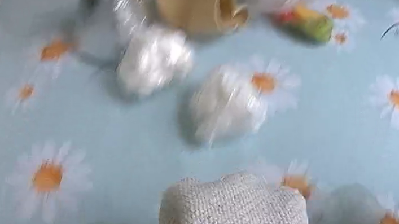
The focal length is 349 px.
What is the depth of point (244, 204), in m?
0.105
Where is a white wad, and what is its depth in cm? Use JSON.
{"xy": [223, 109], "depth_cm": 22.4}
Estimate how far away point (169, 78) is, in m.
0.249
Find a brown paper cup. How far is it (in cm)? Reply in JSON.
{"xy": [200, 0], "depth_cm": 27.1}
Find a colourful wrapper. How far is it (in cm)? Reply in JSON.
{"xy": [304, 23], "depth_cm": 31.1}
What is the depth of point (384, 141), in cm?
27.6
